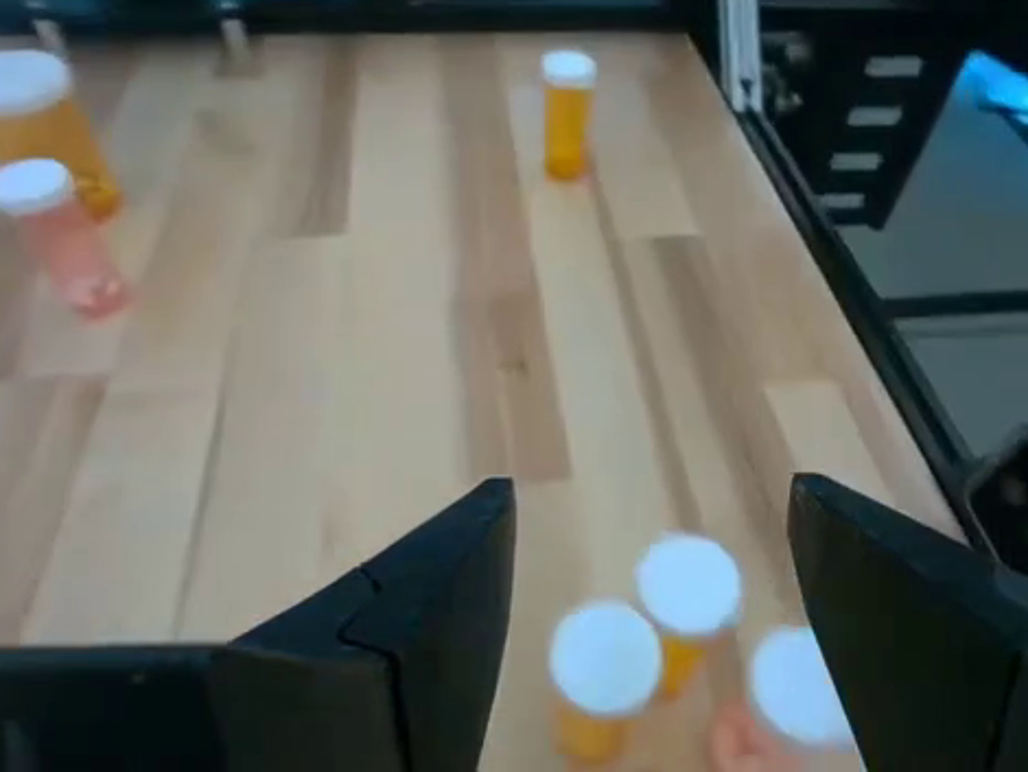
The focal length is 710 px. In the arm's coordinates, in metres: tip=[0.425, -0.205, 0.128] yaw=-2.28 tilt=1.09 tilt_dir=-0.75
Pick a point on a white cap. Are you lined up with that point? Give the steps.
White cap: at (606, 650)
Going straight down, the gripper lands at: (603, 677)
Error right in the image ≈ 0.001 m
Error up in the image ≈ 0.006 m
Image right, in the arm's axes = (cos(yaw), sin(yaw)) = (cos(-2.28), sin(-2.28)) = (-0.651, -0.759)
Image up, in the arm's axes = (-sin(yaw), cos(yaw)) = (0.759, -0.651)
Move = error right · image right + error up · image up = 0.001 · (-0.651, -0.759) + 0.006 · (0.759, -0.651) = (0.004, -0.005) m
Goal = tip + move = (0.425, -0.205) + (0.004, -0.005) = (0.429, -0.210) m
Distance to move = √(0.004² + (-0.005)²) = 0.006 m
Lined up (within 0.02 m)? 0.006 < 0.02, so yes
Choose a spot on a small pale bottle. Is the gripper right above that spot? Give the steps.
Small pale bottle: at (27, 189)
Going straight down, the gripper lands at: (603, 677)
Error right in the image ≈ -0.211 m
Error up in the image ≈ 0.166 m
Image right, in the arm's axes = (cos(yaw), sin(yaw)) = (cos(-2.28), sin(-2.28)) = (-0.651, -0.759)
Image up, in the arm's axes = (-sin(yaw), cos(yaw)) = (0.759, -0.651)
Move = error right · image right + error up · image up = -0.211 · (-0.651, -0.759) + 0.166 · (0.759, -0.651) = (0.263, 0.052) m
Goal = tip + move = (0.425, -0.205) + (0.263, 0.052) = (0.688, -0.153) m
Distance to move = √(0.263² + 0.052²) = 0.268 m
Lined up (within 0.02 m)? 0.268 ≥ 0.02, so no
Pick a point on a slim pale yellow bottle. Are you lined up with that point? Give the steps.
Slim pale yellow bottle: at (7, 86)
Going straight down, the gripper lands at: (603, 677)
Error right in the image ≈ -0.249 m
Error up in the image ≈ 0.229 m
Image right, in the arm's axes = (cos(yaw), sin(yaw)) = (cos(-2.28), sin(-2.28)) = (-0.651, -0.759)
Image up, in the arm's axes = (-sin(yaw), cos(yaw)) = (0.759, -0.651)
Move = error right · image right + error up · image up = -0.249 · (-0.651, -0.759) + 0.229 · (0.759, -0.651) = (0.336, 0.040) m
Goal = tip + move = (0.425, -0.205) + (0.336, 0.040) = (0.761, -0.165) m
Distance to move = √(0.336² + 0.040²) = 0.338 m
Lined up (within 0.02 m)? 0.338 ≥ 0.02, so no
